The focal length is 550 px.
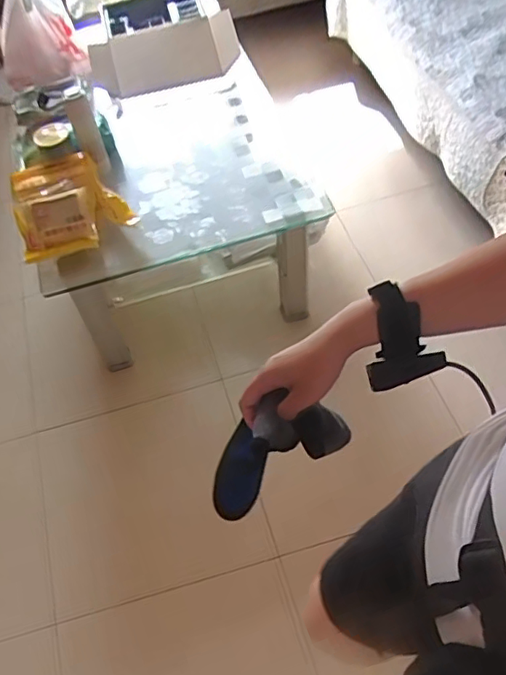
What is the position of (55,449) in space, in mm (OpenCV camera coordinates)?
(-586, 338, 1588)

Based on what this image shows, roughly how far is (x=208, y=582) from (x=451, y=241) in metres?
1.613

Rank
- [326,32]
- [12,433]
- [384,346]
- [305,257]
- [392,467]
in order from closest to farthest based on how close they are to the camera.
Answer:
[384,346], [392,467], [12,433], [305,257], [326,32]

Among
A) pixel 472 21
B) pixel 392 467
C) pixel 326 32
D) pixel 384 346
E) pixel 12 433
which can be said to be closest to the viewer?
pixel 384 346

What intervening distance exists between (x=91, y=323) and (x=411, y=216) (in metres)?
1.249

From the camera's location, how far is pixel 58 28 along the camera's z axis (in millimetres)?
1906

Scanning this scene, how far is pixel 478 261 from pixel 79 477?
1.396 metres

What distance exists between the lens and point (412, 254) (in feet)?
7.303

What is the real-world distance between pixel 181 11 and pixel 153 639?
81.20 inches

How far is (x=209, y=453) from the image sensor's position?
5.431 feet

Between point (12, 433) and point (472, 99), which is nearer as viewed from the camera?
point (12, 433)

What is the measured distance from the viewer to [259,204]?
156.3 centimetres

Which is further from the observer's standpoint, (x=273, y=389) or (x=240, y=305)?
(x=240, y=305)

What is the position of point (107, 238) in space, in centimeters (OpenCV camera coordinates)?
(-37.7, -24.1, 149.1)

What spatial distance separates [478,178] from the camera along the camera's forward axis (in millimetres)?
1774

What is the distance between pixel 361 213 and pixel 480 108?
1.531ft

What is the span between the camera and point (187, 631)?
1254mm

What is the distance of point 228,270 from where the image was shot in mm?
1677

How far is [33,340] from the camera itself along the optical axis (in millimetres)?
1798

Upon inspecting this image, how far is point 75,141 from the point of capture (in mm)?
1579

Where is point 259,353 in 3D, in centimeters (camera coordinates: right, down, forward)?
(2.1, 6.7, 179.3)

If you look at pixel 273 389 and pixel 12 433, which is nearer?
pixel 273 389

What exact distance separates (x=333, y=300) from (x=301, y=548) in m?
0.872
